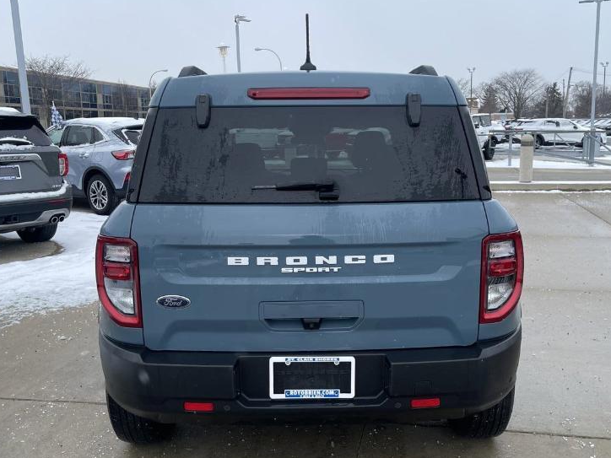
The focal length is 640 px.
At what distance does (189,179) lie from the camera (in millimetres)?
2636

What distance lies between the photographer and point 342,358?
2.53m

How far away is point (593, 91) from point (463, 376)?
31.9 metres

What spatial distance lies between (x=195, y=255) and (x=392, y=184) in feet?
2.76

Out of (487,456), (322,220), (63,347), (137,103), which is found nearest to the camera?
(322,220)

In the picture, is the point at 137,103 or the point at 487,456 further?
the point at 137,103

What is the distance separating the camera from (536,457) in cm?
312

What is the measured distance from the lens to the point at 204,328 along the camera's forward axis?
8.40 ft

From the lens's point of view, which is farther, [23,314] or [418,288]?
[23,314]

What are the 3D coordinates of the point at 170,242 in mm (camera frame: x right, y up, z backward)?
(-527, -54, -2522)

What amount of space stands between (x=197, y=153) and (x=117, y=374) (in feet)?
3.21

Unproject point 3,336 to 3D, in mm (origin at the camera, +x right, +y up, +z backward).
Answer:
(-2356, -846, -5041)

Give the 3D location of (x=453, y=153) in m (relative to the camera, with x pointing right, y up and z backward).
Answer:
(0.62, 0.31, -2.66)

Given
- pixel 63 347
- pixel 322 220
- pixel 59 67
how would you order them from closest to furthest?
pixel 322 220 → pixel 63 347 → pixel 59 67

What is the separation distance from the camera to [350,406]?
2.54 meters

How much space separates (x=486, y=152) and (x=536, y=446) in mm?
1913

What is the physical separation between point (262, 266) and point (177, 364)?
53cm

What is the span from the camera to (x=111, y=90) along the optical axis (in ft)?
263

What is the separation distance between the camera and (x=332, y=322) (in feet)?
8.32

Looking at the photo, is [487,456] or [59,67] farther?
[59,67]

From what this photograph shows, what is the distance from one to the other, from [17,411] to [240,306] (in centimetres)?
204

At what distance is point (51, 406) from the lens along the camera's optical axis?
3822 millimetres

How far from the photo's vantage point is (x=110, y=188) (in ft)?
35.9
